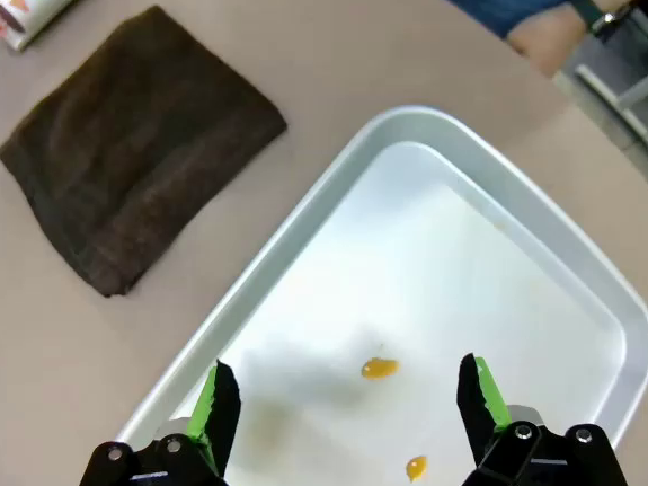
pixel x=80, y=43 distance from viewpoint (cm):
26.6
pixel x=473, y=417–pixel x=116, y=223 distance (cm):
21.9
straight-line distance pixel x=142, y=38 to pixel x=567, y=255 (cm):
35.6
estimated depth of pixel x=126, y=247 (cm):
22.9
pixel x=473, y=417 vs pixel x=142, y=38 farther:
pixel x=142, y=38
